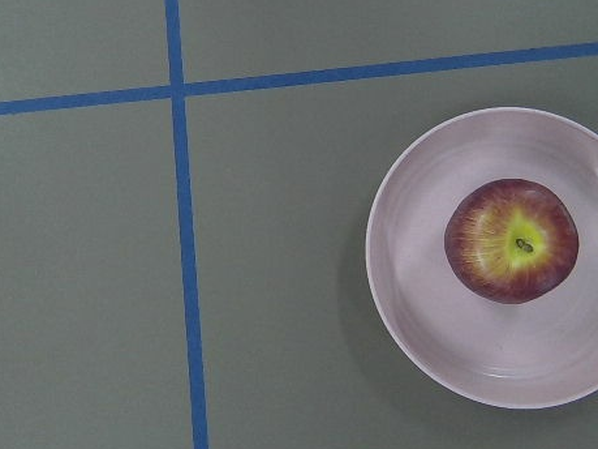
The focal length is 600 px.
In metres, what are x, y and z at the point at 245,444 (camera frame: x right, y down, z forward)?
(-0.036, 0.149, 0.420)

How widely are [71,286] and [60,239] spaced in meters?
0.035

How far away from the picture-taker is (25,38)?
18.04 inches

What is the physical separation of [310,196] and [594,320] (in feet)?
0.697

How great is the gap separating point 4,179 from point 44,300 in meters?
0.095

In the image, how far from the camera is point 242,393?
0.424m

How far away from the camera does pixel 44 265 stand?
0.438 metres

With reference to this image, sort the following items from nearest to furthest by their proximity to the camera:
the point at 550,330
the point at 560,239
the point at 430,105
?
the point at 560,239
the point at 550,330
the point at 430,105

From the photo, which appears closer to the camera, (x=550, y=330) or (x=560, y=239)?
(x=560, y=239)

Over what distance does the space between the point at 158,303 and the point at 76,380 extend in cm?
7.7

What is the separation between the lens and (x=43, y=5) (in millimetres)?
461

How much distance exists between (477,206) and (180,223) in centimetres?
20.7

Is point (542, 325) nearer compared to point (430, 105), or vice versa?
point (542, 325)

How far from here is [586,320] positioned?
0.413 m

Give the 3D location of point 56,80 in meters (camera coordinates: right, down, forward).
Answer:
(-0.183, -0.109, 0.454)

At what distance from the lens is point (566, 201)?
423 millimetres

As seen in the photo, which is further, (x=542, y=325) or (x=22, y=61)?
(x=22, y=61)

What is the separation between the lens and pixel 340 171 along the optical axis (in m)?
0.438

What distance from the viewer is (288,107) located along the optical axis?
17.52 inches

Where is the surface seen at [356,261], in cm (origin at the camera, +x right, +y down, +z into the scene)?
(4.1, 2.6, 43.1)

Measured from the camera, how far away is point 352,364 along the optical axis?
1.387 feet

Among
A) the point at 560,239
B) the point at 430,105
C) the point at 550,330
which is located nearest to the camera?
the point at 560,239

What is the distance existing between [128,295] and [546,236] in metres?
0.282
